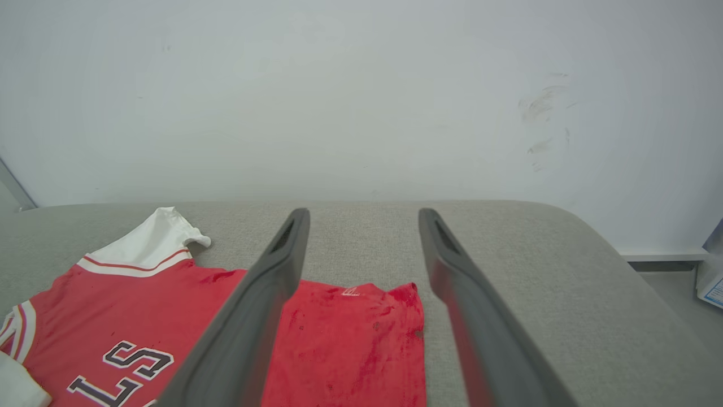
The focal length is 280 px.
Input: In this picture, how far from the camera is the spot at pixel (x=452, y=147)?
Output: Approx. 582 mm
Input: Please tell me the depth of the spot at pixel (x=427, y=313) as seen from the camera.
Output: Approx. 271 mm
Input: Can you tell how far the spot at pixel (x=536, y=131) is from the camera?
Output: Approx. 551 mm
